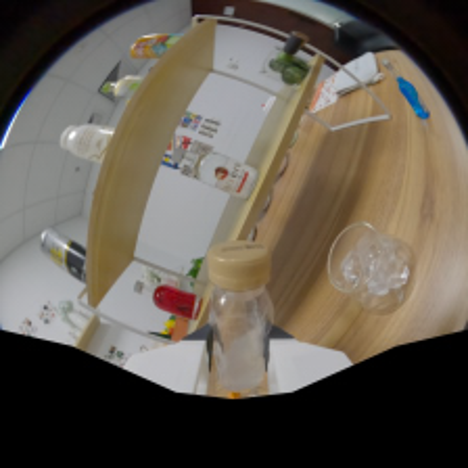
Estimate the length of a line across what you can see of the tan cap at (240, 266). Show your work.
Real size ≈ 3.1 cm
Opposite edges: (207, 266), (270, 266)
Size in pixels = 270 − 207 = 63 px
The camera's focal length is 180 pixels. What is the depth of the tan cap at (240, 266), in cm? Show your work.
Depth = focal length × real size ÷ size in pixels = 180 × 3.1 ÷ 63 = 8.9 cm
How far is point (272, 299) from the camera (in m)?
0.371
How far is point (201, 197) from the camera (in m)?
1.974
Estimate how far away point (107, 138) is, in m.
0.156
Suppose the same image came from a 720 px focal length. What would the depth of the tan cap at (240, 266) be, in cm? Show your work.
Depth = focal length × real size ÷ size in pixels = 720 × 3.1 ÷ 63 = 35.4 cm
